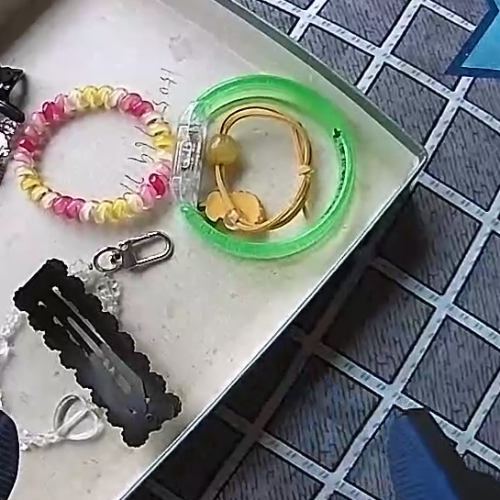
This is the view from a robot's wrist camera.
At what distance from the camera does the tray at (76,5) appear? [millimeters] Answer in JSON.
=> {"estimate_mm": 259}
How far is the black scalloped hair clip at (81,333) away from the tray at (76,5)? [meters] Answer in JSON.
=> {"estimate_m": 0.164}
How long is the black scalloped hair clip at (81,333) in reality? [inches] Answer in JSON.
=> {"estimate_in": 3.1}
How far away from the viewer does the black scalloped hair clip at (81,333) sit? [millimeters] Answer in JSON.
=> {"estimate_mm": 225}
